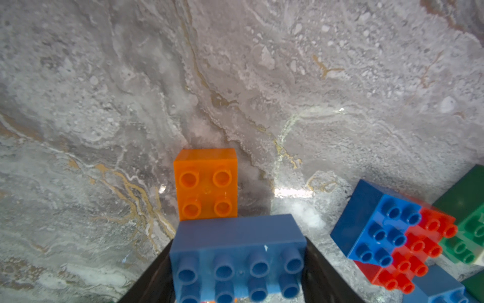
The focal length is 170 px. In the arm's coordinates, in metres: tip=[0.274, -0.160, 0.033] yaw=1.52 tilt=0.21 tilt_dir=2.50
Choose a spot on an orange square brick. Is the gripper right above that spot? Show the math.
Orange square brick: pixel (205, 168)
Spot straight below the gripper: (240, 245)
Offset right in the image ≈ -0.017 m
Offset up in the image ≈ 0.042 m
Image right, in the arm's axes = (cos(yaw), sin(yaw)) = (cos(1.52), sin(1.52)) = (0.051, 0.999)
Image up, in the arm's axes = (-sin(yaw), cos(yaw)) = (-0.999, 0.051)
Move = offset right × image right + offset up × image up = -0.017 × (0.051, 0.999) + 0.042 × (-0.999, 0.051) = (-0.043, -0.015) m
Target = tip + move = (0.274, -0.160) + (-0.043, -0.015) = (0.231, -0.175) m
Distance to move = √((-0.043)² + (-0.015)²) = 0.046 m
Lined up (within 0.02 m)? 0.046 ≥ 0.02, so no
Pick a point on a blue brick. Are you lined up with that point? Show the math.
Blue brick: pixel (379, 215)
Spot straight below the gripper: (240, 245)
Offset right in the image ≈ 0.088 m
Offset up in the image ≈ 0.007 m
Image right, in the arm's axes = (cos(yaw), sin(yaw)) = (cos(1.52), sin(1.52)) = (0.051, 0.999)
Image up, in the arm's axes = (-sin(yaw), cos(yaw)) = (-0.999, 0.051)
Move = offset right × image right + offset up × image up = 0.088 × (0.051, 0.999) + 0.007 × (-0.999, 0.051) = (-0.003, 0.088) m
Target = tip + move = (0.274, -0.160) + (-0.003, 0.088) = (0.271, -0.072) m
Distance to move = √((-0.003)² + 0.088²) = 0.088 m
Lined up (within 0.02 m)? 0.088 ≥ 0.02, so no
